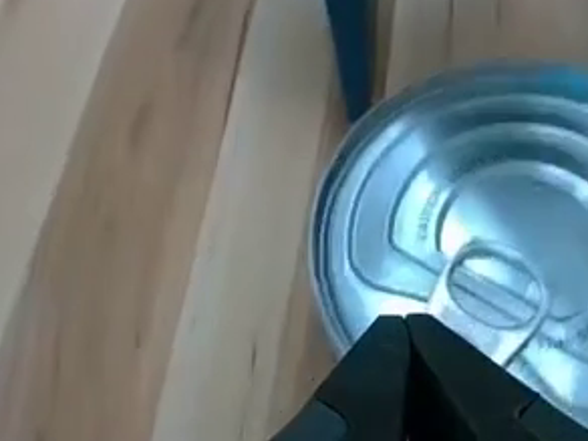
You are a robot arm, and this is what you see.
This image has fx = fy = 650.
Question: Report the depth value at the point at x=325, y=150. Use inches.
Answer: 7.0

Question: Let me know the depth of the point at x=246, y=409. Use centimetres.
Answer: 14.7

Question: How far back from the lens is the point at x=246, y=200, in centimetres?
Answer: 17.3

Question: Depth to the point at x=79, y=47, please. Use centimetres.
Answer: 20.9

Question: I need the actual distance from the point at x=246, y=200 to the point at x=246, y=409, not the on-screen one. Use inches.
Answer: 2.1

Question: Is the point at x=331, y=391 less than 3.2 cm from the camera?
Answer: no

